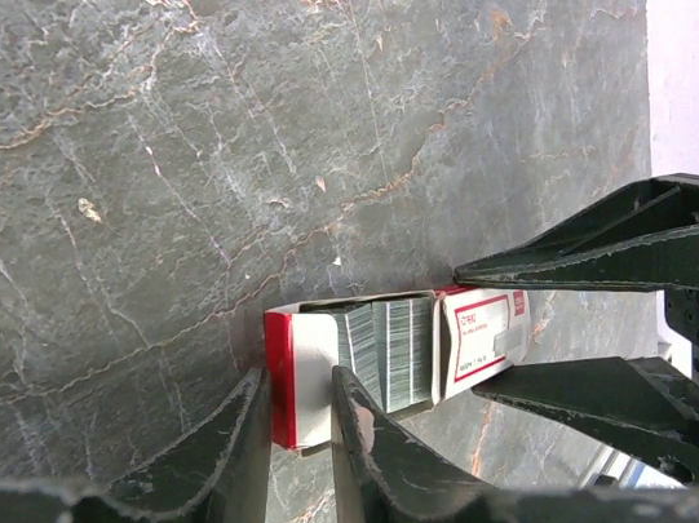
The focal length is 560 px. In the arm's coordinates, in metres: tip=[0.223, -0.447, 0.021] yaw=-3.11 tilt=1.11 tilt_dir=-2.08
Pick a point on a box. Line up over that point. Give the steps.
Box: at (477, 317)
Where the gripper would land: (298, 381)
Error right in the picture ≈ 0.082 m
Error up in the picture ≈ 0.015 m
Picture right, in the arm's axes = (cos(yaw), sin(yaw)) = (cos(-3.11), sin(-3.11)) = (-1.000, -0.032)
Picture up, in the arm's axes = (-sin(yaw), cos(yaw)) = (0.032, -1.000)
Move = error right × picture right + error up × picture up = 0.082 × (-1.000, -0.032) + 0.015 × (0.032, -1.000) = (-0.082, -0.018) m
Target = tip + move = (0.223, -0.447) + (-0.082, -0.018) = (0.141, -0.465) m
Length of the move = √((-0.082)² + (-0.018)²) = 0.084 m
Lined up before moving (within 0.02 m)? 0.084 ≥ 0.02, so no
